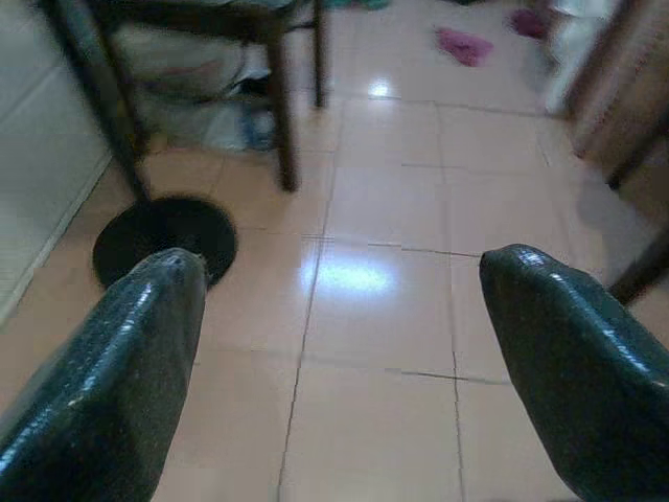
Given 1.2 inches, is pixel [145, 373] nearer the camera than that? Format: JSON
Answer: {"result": false}
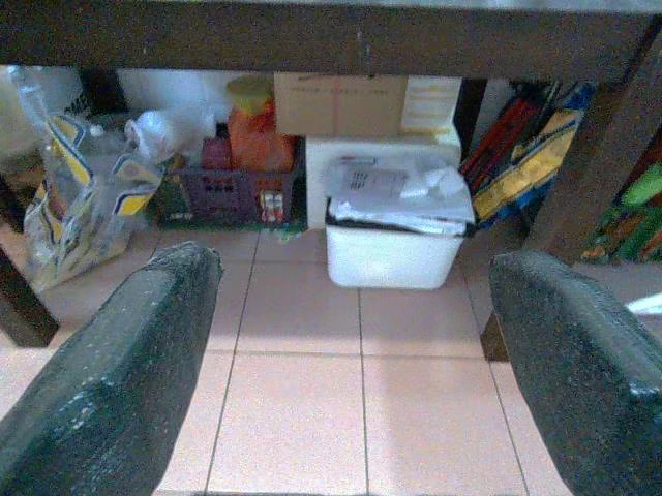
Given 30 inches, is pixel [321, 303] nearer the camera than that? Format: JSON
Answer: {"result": false}
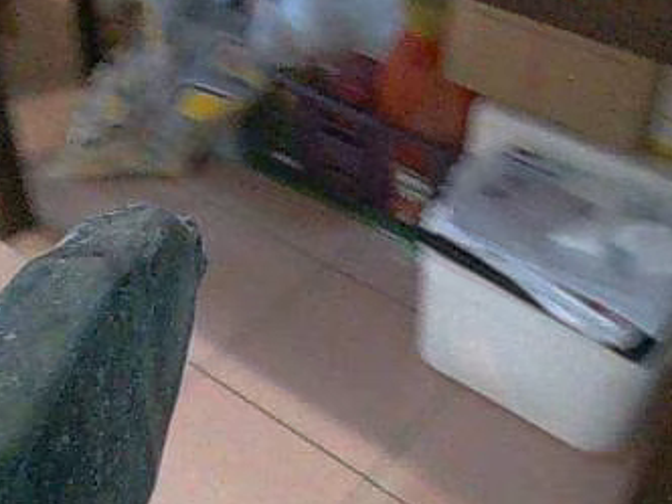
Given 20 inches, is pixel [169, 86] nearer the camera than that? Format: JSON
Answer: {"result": false}
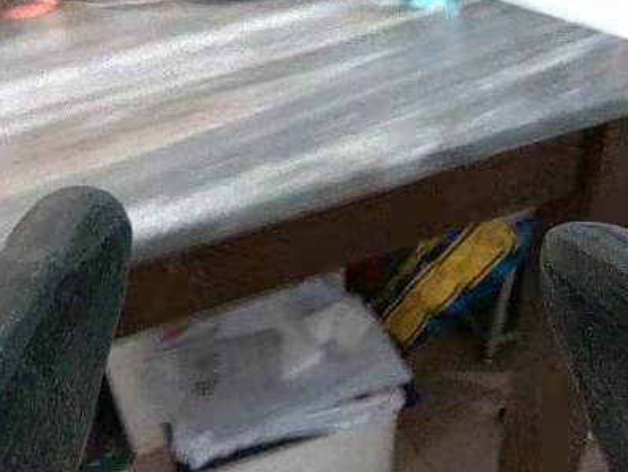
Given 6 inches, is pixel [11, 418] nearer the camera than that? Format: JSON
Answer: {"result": true}
